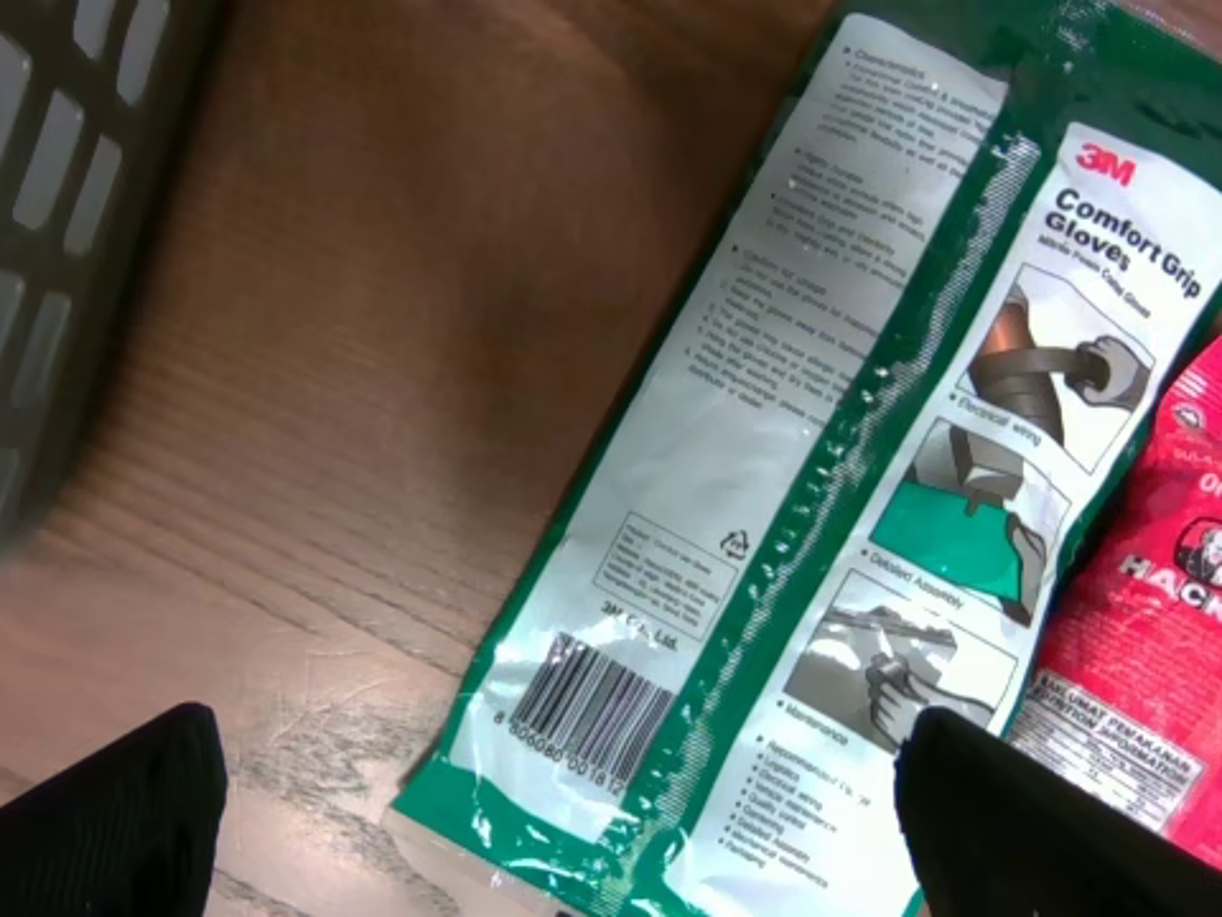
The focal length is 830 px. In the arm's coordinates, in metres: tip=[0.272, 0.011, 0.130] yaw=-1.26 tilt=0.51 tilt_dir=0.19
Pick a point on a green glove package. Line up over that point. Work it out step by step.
Green glove package: pixel (1022, 179)
Going straight down, the gripper lands at: (512, 613)
Offset right in the image ≈ 0.136 m
Offset up in the image ≈ 0.119 m
Image right, in the arm's axes = (cos(yaw), sin(yaw)) = (cos(-1.26), sin(-1.26)) = (0.306, -0.952)
Image up, in the arm's axes = (-sin(yaw), cos(yaw)) = (0.952, 0.306)
Move = offset right × image right + offset up × image up = 0.136 × (0.306, -0.952) + 0.119 × (0.952, 0.306) = (0.155, -0.093) m
New position = tip + move = (0.272, 0.011) + (0.155, -0.093) = (0.427, -0.082) m
Distance to move = √(0.155² + (-0.093)²) = 0.181 m
Lined up before the move (within 0.02 m)? 0.181 ≥ 0.02, so no
